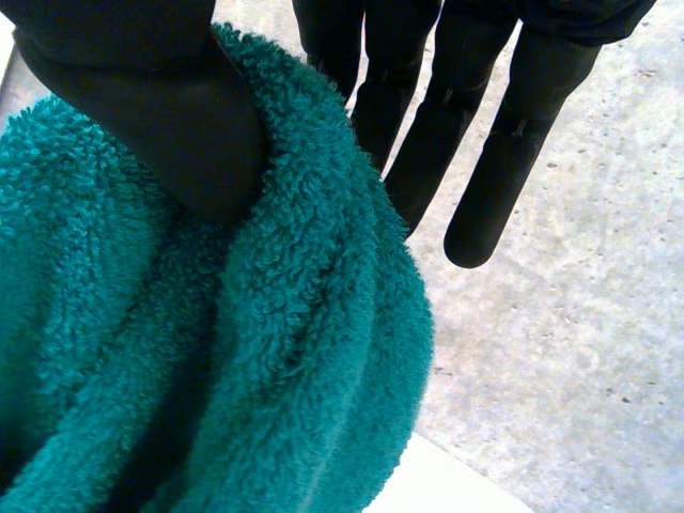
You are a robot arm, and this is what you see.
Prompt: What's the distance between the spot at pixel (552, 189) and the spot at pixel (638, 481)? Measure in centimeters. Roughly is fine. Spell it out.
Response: Forty-two centimetres.

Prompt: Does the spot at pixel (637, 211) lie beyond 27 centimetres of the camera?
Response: Yes.

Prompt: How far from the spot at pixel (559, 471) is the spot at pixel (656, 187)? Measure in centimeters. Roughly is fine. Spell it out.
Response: Forty-two centimetres.

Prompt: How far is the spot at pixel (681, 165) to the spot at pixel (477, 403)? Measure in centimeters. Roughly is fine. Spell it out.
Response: Forty-two centimetres.

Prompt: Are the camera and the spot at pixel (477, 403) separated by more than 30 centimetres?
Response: Yes.

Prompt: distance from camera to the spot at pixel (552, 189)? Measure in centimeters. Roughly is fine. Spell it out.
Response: Fifty-eight centimetres.

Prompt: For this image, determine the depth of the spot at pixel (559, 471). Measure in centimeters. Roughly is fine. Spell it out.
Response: Sixty centimetres.

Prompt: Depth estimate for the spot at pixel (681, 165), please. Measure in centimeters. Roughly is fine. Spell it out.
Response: Fifty-four centimetres.

